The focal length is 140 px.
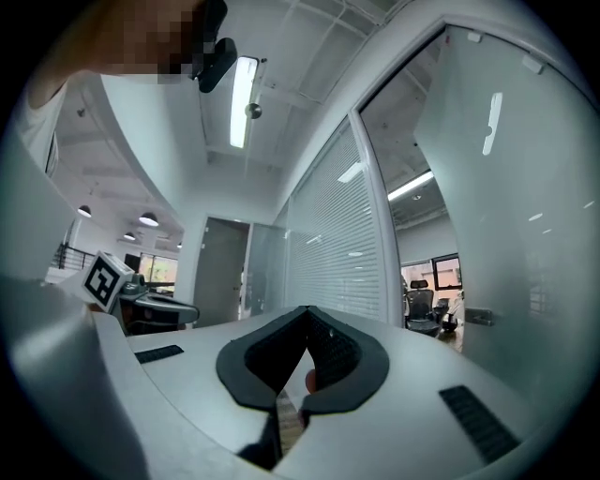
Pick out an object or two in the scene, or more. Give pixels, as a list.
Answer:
- door [525,207]

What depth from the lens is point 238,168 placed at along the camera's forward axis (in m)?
2.785

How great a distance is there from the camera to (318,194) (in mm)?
1066

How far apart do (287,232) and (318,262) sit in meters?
0.867

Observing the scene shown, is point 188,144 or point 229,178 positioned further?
point 229,178

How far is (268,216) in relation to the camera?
2.793m

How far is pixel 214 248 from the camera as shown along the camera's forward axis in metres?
2.358

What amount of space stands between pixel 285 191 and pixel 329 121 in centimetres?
122.3

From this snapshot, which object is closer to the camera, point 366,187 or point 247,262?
point 366,187

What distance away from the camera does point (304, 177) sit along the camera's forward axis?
137.2cm

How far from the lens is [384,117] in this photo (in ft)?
5.075

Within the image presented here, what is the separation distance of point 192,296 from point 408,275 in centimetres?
540.0

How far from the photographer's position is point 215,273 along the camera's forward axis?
2271 mm

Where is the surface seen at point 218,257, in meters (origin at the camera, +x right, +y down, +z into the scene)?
(-1.585, 0.340, 2.359)

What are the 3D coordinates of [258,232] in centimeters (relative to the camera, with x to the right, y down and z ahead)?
(-91.6, -11.8, 269.8)

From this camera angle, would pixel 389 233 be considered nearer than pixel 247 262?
Yes

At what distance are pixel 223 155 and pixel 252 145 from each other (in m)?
0.971

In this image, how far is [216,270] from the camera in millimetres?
2290
